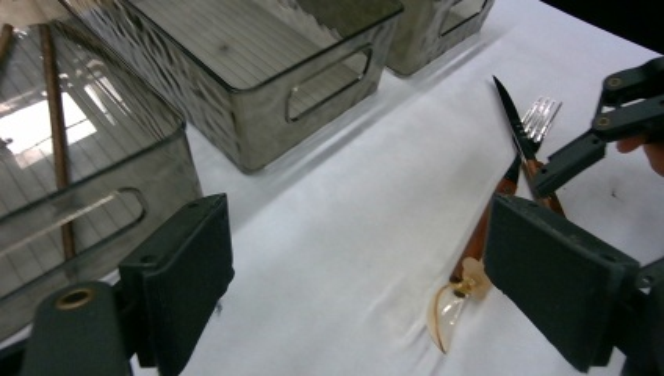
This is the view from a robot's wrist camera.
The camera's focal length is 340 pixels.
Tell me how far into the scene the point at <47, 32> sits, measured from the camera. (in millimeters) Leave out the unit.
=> 288
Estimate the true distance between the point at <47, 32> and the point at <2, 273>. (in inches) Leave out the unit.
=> 8.5
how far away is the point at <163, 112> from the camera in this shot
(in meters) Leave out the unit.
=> 0.174
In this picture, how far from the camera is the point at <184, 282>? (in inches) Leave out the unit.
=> 2.8
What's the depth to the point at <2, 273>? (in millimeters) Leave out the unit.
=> 183
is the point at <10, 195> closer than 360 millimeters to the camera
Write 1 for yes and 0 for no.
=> 1
